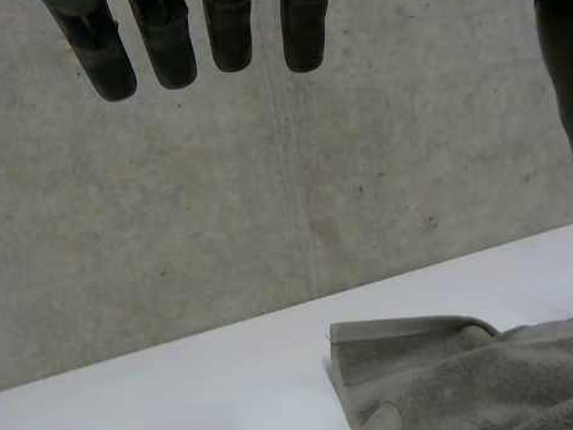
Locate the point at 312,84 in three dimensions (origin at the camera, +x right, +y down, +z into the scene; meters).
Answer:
(0.039, -0.187, 0.693)

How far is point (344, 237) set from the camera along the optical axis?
744 mm

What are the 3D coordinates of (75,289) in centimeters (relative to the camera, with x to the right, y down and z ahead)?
(-27.9, 9.9, 65.9)

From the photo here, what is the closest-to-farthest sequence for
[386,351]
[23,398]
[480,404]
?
1. [480,404]
2. [386,351]
3. [23,398]

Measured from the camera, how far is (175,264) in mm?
686

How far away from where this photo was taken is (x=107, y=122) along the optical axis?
635 mm

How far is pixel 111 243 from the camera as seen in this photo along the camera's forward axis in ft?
2.17

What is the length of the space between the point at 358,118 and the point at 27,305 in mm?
520

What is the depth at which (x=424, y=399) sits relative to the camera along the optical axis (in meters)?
0.40

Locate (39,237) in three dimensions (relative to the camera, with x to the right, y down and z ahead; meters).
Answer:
(-0.314, 0.029, 0.637)

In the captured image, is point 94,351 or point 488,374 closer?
point 488,374

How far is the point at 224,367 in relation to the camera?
58.9 centimetres

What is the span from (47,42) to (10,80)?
63 mm

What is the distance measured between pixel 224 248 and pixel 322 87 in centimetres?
27.1

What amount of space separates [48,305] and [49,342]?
0.169ft

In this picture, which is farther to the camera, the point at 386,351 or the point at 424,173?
the point at 424,173

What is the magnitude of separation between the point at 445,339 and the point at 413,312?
5.74 inches

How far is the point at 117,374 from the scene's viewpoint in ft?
2.07

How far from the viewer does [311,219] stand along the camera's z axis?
28.57 inches

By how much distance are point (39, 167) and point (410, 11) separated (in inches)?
21.83

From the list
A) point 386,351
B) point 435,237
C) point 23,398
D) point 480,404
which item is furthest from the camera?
point 435,237

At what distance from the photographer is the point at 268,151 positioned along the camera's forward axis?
2.274ft
